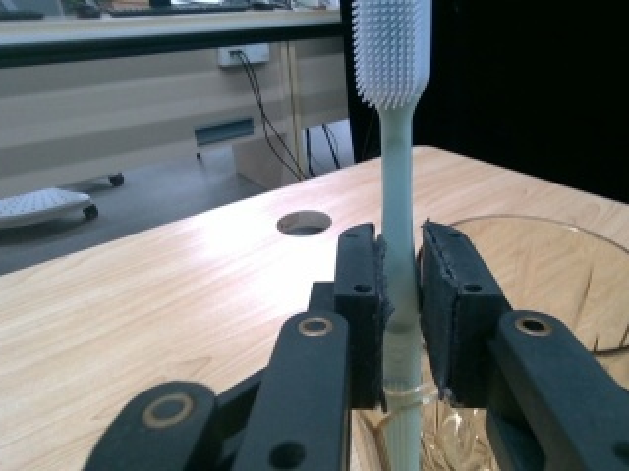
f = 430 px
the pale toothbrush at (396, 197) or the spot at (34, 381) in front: pale toothbrush at (396, 197)
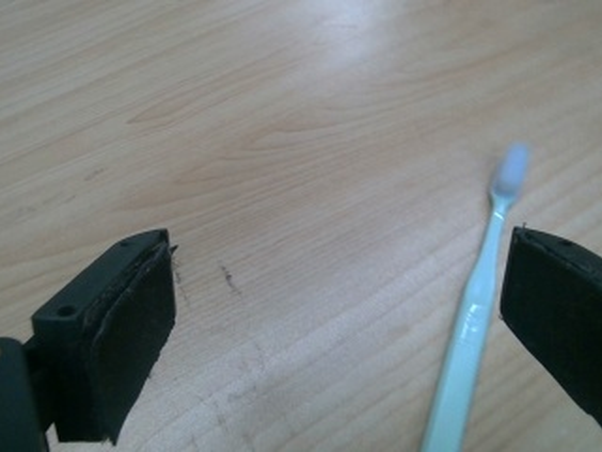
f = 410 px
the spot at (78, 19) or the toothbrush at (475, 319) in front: toothbrush at (475, 319)
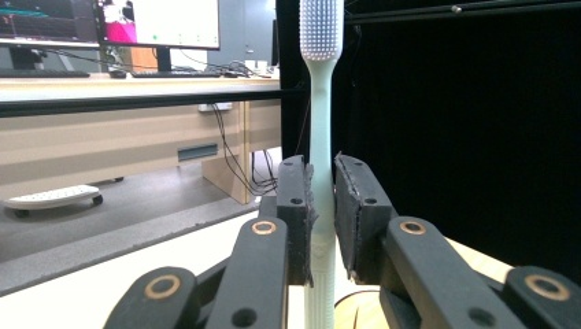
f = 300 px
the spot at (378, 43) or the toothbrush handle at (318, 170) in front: toothbrush handle at (318, 170)
